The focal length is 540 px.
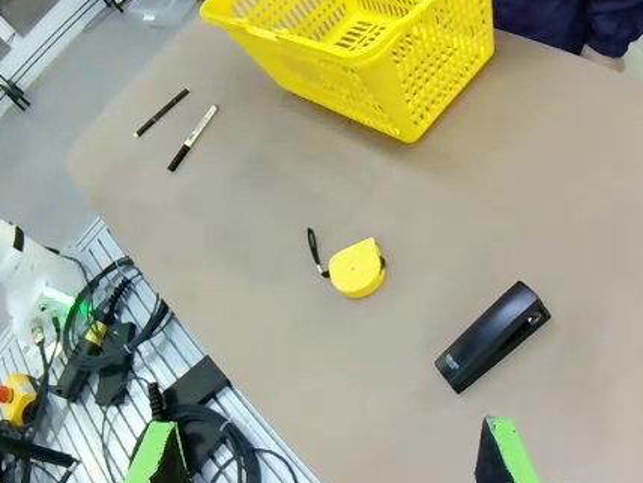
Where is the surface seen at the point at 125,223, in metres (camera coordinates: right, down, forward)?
(-0.321, -0.031, 0.855)

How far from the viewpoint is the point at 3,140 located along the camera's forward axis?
346.4cm

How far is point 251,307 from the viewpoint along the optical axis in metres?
0.657

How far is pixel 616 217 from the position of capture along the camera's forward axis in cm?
51.2

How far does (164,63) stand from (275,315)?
2.292 feet

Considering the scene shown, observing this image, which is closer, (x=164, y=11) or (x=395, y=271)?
(x=395, y=271)

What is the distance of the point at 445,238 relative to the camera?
0.590 m

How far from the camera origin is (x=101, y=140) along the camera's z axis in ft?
3.393

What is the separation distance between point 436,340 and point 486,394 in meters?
0.078

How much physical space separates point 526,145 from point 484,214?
0.105 m

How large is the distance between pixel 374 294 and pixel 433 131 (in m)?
0.229

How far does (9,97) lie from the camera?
3.526 metres

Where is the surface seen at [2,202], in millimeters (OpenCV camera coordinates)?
(-1973, -256, 2971)

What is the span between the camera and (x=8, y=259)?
0.895 m

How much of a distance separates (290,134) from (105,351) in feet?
1.656

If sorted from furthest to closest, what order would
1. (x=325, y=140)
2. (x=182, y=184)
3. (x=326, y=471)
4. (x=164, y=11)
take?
(x=164, y=11) > (x=182, y=184) > (x=325, y=140) > (x=326, y=471)

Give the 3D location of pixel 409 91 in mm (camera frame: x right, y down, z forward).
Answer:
(99, -170, 596)

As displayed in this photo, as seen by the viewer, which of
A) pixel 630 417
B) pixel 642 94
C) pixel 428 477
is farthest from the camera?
pixel 642 94

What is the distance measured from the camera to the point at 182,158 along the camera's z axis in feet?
2.864

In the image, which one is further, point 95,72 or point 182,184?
point 95,72

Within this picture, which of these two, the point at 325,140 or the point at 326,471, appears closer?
the point at 326,471

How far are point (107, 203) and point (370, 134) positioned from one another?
485 mm

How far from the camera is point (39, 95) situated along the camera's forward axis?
3549mm
